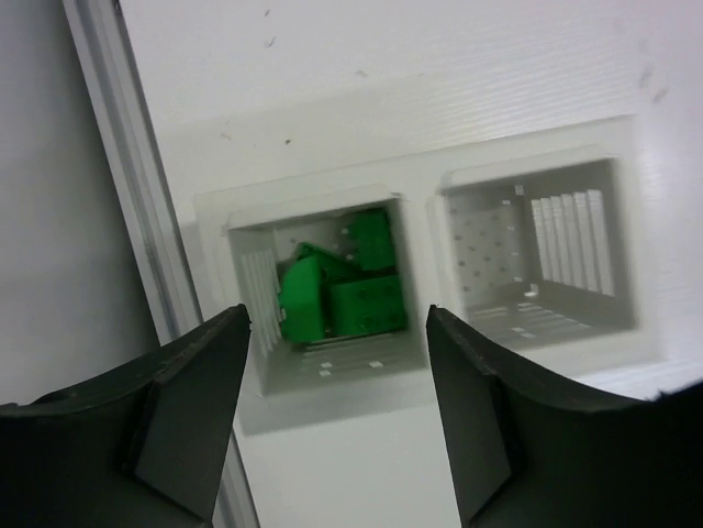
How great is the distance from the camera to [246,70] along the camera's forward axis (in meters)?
0.302

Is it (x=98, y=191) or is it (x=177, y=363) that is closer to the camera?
(x=177, y=363)

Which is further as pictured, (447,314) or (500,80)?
(500,80)

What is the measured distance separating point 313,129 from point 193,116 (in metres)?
0.086

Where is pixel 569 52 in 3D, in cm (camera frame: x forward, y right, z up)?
(30.1, 15.1, 15.0)

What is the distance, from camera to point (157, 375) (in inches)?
3.43

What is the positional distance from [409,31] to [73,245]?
0.999 ft

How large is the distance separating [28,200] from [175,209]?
0.340ft

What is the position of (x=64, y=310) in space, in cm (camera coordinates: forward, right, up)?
(31.4, -21.5, -3.4)

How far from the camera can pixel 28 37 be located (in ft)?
1.107

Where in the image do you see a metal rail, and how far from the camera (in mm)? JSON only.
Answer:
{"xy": [133, 165], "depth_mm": 334}

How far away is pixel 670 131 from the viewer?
0.305 meters

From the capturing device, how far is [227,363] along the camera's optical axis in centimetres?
12.8

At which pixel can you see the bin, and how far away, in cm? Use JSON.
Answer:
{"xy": [423, 209], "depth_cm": 17.8}

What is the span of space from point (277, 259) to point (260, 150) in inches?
3.28

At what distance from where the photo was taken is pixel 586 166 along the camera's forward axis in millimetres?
198

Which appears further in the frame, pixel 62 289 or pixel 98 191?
pixel 98 191

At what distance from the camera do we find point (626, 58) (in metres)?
0.302

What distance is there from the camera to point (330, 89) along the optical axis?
0.994ft
